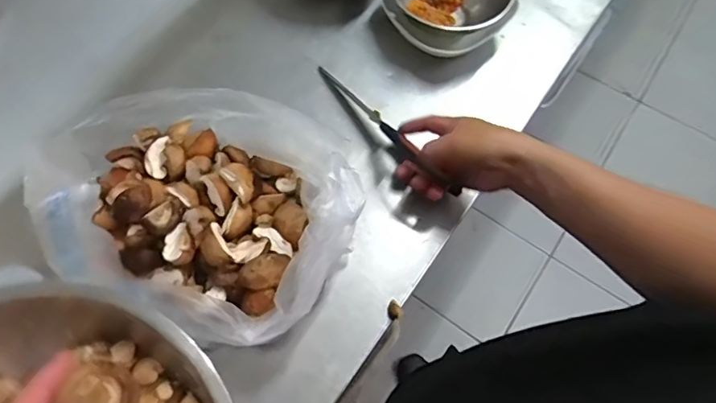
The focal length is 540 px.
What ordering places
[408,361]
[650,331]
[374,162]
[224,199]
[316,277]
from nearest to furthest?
[650,331]
[316,277]
[224,199]
[374,162]
[408,361]

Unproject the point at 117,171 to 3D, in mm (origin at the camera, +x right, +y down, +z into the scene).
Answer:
(-280, -35, 599)

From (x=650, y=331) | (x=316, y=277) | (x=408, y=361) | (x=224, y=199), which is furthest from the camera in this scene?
(x=408, y=361)

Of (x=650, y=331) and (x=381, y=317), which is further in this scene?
(x=381, y=317)

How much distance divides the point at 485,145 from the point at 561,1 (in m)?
0.379

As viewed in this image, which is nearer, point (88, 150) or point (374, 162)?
point (88, 150)

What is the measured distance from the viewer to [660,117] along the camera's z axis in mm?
1910

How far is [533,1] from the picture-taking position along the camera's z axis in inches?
30.61

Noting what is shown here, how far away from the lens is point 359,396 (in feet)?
4.566

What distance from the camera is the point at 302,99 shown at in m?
0.698

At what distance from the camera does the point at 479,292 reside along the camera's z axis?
1.481m

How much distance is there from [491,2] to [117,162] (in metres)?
0.505

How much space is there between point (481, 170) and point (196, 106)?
30.8cm

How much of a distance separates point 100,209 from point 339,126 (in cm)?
30.3

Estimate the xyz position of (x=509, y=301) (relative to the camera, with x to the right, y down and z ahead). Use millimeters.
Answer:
(375, 246, 1427)

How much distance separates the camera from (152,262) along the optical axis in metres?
0.528

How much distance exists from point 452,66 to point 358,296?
36.4 centimetres

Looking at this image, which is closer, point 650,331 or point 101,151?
point 650,331

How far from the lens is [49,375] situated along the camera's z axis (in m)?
0.312

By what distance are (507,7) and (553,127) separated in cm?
127.7

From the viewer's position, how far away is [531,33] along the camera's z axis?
77.6 centimetres

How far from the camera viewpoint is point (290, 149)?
523 millimetres

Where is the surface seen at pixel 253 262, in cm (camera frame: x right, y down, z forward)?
(-10.2, 5.8, 51.5)
